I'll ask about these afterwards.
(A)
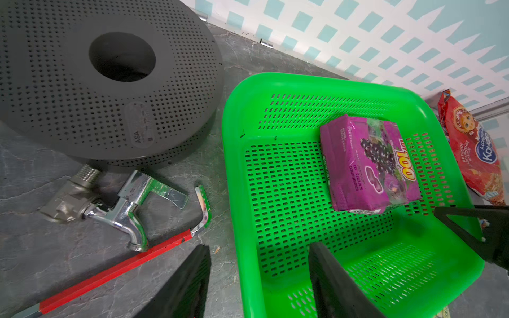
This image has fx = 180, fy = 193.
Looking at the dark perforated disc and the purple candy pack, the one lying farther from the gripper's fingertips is the purple candy pack.
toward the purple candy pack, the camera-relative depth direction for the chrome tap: farther
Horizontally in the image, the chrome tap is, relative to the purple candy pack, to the left.
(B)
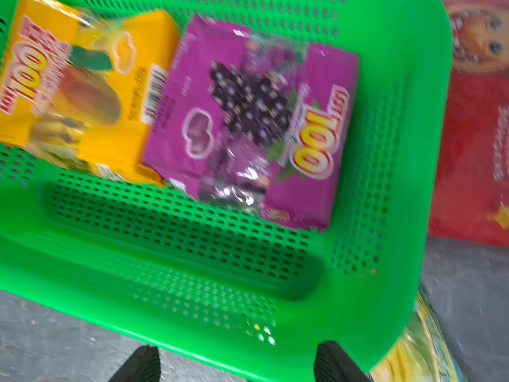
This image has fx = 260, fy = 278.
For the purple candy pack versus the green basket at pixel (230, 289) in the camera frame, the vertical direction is up.
